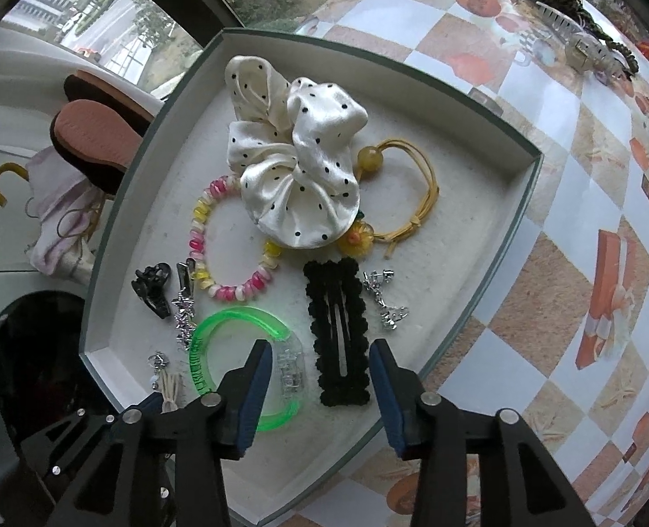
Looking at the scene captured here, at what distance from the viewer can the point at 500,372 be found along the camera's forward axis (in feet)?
0.414

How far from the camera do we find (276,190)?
120mm

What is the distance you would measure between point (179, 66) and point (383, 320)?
2.036 m

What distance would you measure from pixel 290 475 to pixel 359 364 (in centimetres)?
10.6

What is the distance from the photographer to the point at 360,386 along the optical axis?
0.446 feet

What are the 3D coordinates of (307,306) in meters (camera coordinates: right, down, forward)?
(-0.009, 0.023, 0.147)

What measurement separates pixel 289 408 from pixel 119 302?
172 mm

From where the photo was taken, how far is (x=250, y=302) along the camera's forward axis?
15.3 centimetres

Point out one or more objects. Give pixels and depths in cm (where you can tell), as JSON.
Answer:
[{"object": "tray", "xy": [431, 271], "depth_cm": 13.5}, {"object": "yellow cord hair tie", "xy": [407, 197]}, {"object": "small silver earring", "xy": [385, 310], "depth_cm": 13.9}, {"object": "black snap clip", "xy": [338, 331], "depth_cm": 14.1}, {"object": "green bangle", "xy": [242, 367]}]

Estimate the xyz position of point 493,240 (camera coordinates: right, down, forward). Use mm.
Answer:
(82, -12, 116)

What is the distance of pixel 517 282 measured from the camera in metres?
0.126

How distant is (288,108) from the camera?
106 mm

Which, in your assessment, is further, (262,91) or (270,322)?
(270,322)

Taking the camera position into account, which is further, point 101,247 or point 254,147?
point 101,247

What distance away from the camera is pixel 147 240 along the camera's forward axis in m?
0.177

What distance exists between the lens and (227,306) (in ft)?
0.512

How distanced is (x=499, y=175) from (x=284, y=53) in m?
0.148

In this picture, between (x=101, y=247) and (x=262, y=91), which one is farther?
(x=101, y=247)
